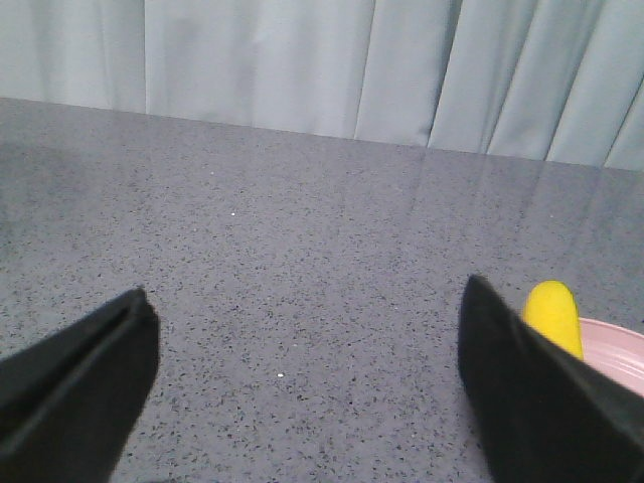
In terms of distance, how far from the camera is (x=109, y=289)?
39.1cm

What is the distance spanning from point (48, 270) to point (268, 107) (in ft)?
1.41

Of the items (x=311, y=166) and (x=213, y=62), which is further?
(x=213, y=62)

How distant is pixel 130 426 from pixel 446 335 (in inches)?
12.98

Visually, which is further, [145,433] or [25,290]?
[25,290]

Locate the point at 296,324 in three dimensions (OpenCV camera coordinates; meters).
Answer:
(-0.020, 0.081, 0.379)

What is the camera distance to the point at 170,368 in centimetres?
32.8

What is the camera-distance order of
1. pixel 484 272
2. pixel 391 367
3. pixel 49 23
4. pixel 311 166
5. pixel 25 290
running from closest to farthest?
pixel 391 367
pixel 25 290
pixel 484 272
pixel 311 166
pixel 49 23

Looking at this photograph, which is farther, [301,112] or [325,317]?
[301,112]

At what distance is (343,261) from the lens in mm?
465

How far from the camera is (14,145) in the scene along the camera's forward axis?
0.60 meters

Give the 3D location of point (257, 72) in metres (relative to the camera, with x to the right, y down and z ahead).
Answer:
(-0.096, -0.214, 0.725)

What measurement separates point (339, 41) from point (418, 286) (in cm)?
41.0

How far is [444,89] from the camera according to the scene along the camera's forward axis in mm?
725

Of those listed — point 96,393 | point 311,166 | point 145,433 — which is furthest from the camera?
point 311,166

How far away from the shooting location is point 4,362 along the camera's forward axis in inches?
2.85

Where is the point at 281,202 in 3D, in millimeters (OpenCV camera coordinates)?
(-47, -18, 552)

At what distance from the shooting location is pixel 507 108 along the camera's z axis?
74.6cm

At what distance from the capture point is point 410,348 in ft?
1.22

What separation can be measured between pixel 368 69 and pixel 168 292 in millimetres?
462

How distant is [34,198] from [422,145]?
20.90 inches

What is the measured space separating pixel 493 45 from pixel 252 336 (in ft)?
1.81

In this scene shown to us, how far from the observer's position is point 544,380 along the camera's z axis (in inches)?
3.18
